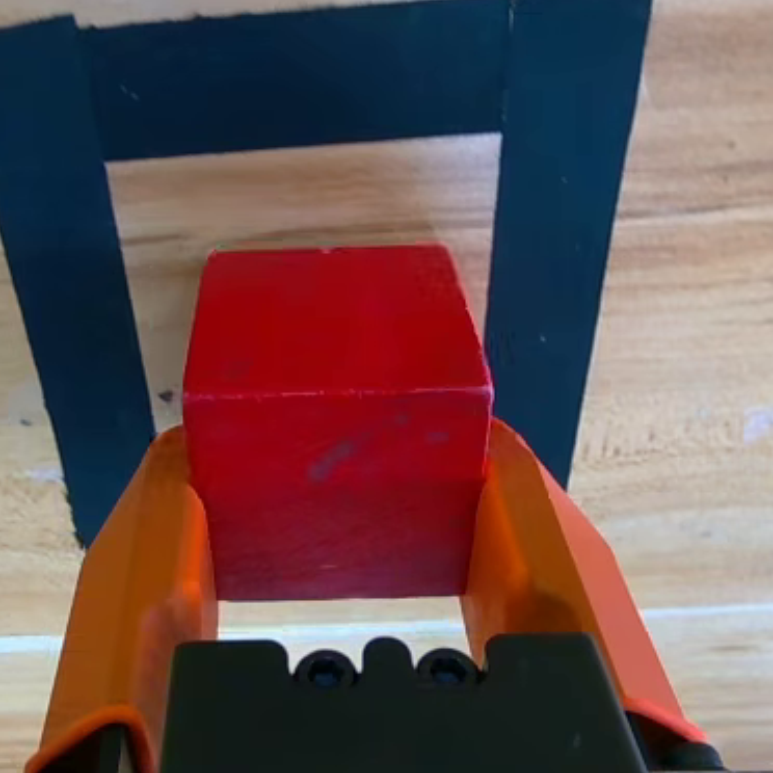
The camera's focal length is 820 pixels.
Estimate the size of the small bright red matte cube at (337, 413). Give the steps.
True size ~ 5.4 cm
Edge pixels: (333, 250), (343, 597)
Size in pixels = sqrt((343 - 333)**2 + (597 - 250)**2) = 347 px
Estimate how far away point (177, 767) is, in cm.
6.6
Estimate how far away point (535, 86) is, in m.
0.122
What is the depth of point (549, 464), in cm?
16.2
